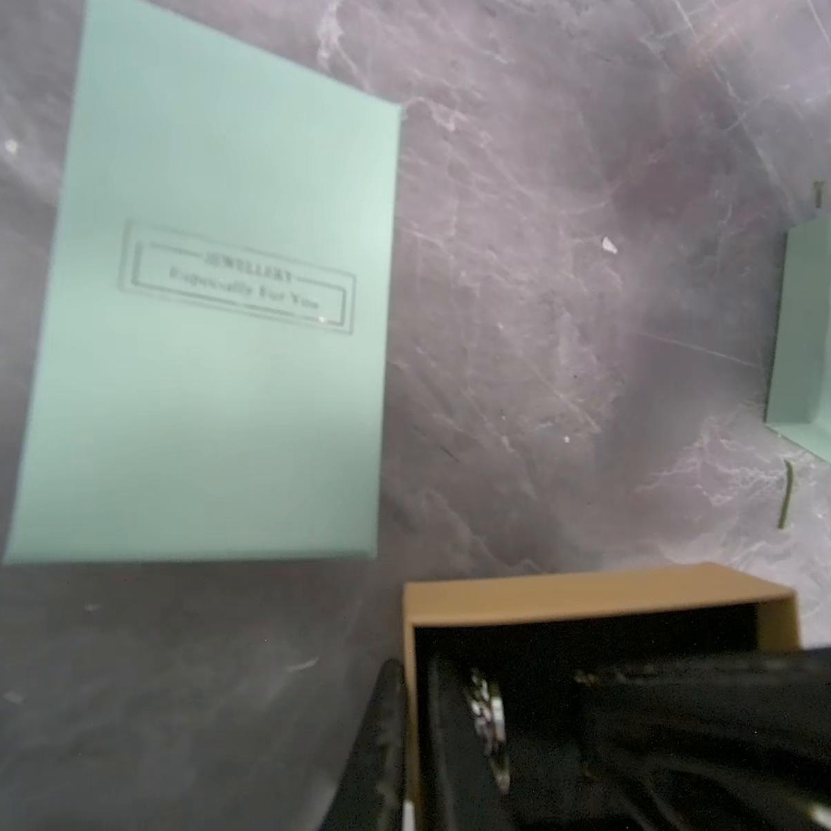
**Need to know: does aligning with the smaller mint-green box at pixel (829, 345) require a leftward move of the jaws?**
No

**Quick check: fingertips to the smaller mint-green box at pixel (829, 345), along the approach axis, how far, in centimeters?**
9.8

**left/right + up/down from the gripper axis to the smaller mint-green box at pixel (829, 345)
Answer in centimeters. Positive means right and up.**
(14.5, 3.4)

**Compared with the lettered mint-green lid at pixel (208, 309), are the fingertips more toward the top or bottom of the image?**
Bottom

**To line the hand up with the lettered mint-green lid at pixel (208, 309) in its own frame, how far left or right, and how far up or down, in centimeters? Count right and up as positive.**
(-3.3, 7.0)

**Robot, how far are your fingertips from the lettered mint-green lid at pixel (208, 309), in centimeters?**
7.8

